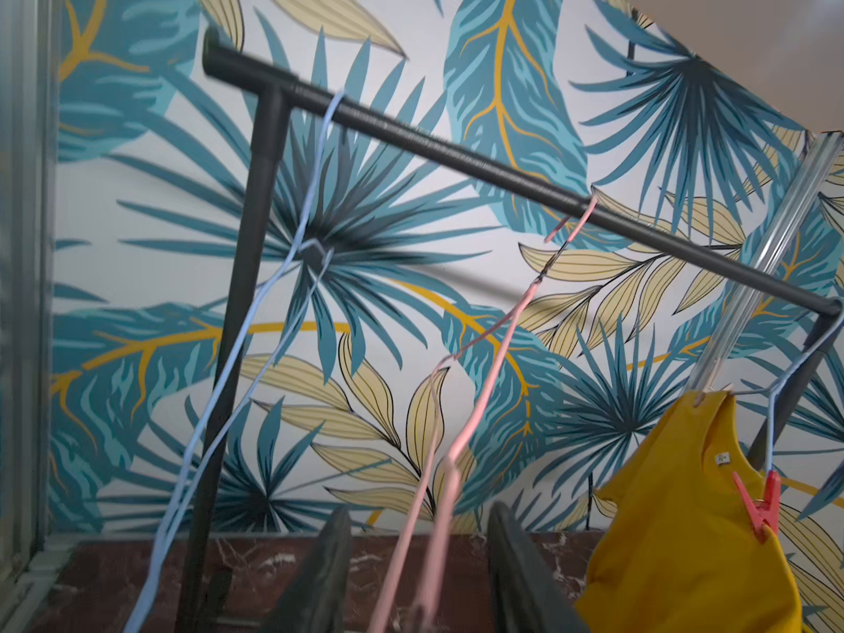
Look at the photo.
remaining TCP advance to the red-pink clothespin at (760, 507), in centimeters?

14.4

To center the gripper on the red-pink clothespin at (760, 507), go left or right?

right

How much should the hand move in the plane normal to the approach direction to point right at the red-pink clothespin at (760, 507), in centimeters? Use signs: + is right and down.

(30.2, 19.4)

